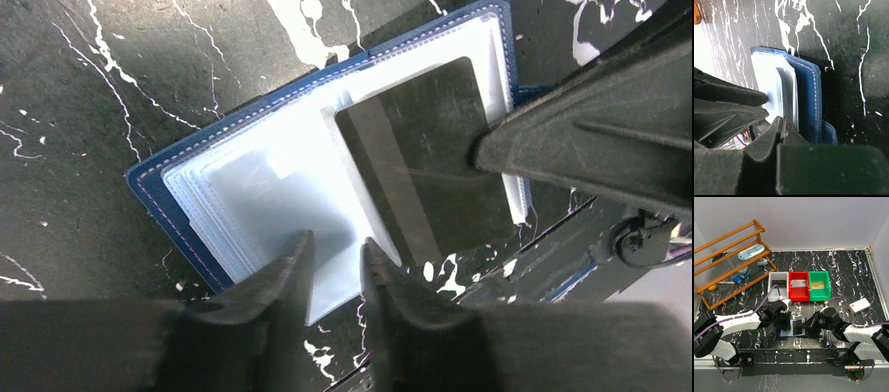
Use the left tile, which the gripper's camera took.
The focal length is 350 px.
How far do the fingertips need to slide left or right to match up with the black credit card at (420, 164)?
4 centimeters to the right.
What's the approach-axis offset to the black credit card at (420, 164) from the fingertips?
Approximately 2 centimeters.
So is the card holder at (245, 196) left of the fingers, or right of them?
Left.
